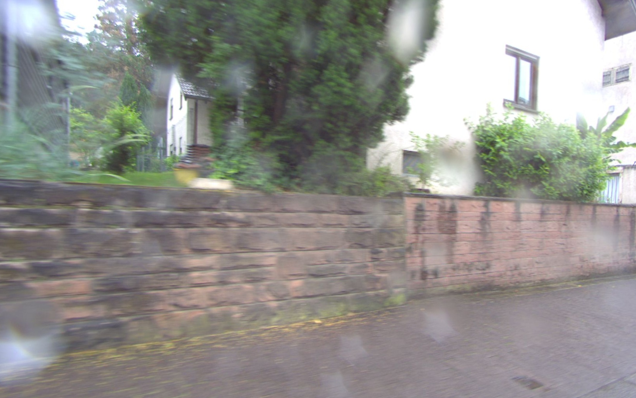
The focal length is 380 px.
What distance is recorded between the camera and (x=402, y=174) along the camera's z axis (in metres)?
7.10

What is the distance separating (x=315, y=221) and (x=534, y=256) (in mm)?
4789

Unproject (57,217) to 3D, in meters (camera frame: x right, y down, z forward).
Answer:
(-2.28, 0.15, 3.32)

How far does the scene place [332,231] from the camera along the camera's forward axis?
477 centimetres

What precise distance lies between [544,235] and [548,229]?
4.9 inches

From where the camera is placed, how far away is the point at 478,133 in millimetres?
8138

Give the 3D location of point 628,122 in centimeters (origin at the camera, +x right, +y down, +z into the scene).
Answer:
(1523, -362, 1917)

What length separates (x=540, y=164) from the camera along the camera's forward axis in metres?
7.37

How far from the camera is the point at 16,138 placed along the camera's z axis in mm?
3727

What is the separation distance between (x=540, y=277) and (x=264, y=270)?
5.75 m

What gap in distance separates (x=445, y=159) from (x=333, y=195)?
3.59 meters

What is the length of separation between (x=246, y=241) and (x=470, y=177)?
18.7 feet

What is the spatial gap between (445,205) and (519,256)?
215cm

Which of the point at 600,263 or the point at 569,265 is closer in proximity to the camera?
the point at 569,265

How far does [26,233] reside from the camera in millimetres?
3219

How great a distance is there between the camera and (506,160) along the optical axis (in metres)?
7.69

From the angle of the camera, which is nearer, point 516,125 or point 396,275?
point 396,275

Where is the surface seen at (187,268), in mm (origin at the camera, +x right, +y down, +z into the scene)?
(-1314, 674, 3825)

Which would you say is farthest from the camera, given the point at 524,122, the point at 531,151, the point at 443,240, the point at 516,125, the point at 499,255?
the point at 524,122

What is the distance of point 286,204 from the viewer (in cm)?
449

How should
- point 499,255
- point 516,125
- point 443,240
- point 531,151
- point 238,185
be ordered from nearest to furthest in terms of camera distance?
point 238,185 < point 443,240 < point 499,255 < point 531,151 < point 516,125

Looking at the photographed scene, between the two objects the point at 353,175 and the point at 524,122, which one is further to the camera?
the point at 524,122

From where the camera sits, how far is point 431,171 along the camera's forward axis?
24.3 ft
